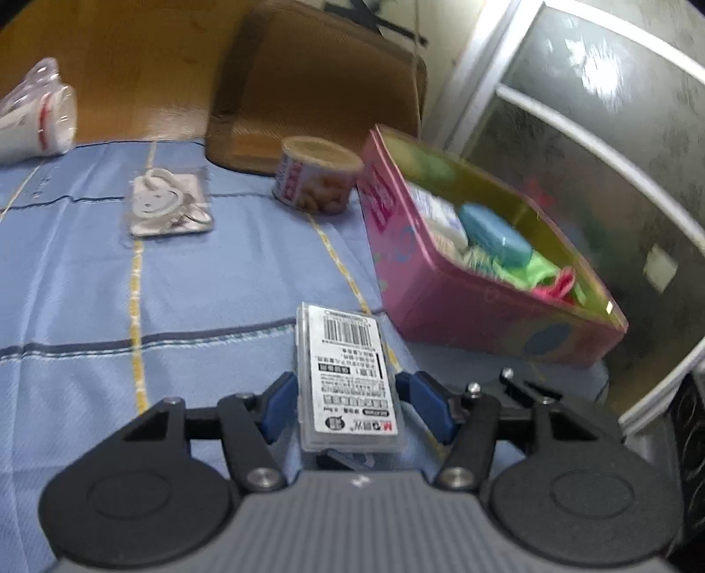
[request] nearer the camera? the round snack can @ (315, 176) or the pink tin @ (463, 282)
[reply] pink tin
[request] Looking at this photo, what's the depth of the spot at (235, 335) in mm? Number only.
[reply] 176
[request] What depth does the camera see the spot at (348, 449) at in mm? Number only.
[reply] 138
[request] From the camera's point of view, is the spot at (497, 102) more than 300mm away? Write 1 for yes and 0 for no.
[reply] 1
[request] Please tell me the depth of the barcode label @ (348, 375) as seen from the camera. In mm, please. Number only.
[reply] 163
